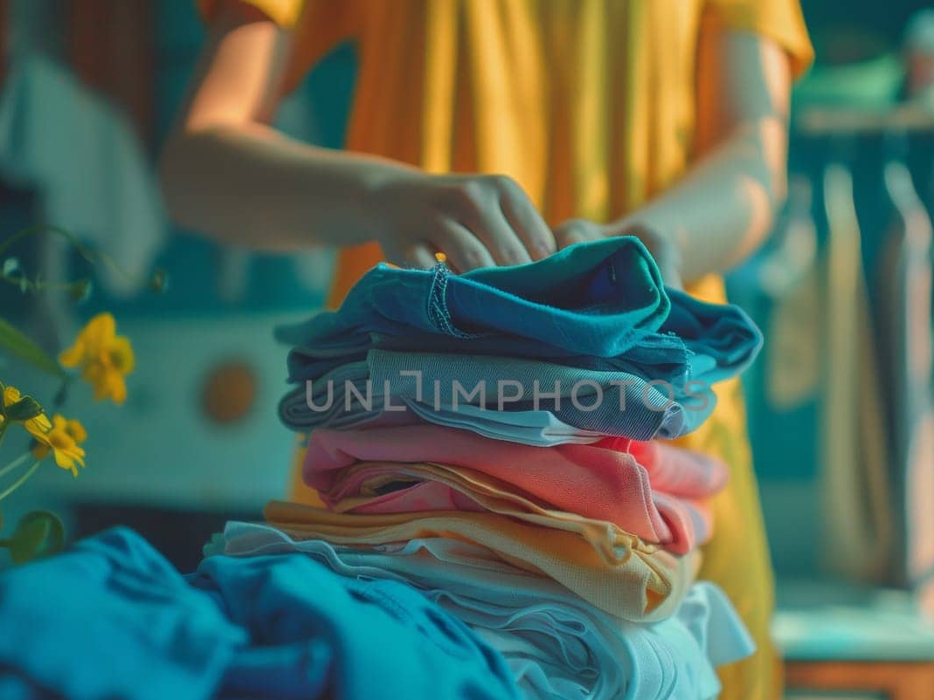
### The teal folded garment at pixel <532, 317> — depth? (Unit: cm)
68.3 cm or so.

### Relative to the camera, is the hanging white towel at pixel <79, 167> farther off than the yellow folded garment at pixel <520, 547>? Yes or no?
yes

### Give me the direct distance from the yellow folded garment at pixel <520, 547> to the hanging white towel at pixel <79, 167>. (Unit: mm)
It comes to 1531 mm.

